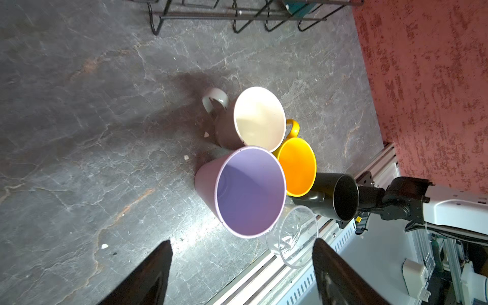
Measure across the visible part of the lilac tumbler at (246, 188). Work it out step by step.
Physical span ~ 8.6 cm
Endpoints: (214, 214), (279, 163)
Span in pixels = sqrt((279 - 214)**2 + (214 - 163)**2) = 83 px
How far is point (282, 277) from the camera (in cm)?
34.4
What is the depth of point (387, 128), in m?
0.63
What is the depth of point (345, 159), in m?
0.48
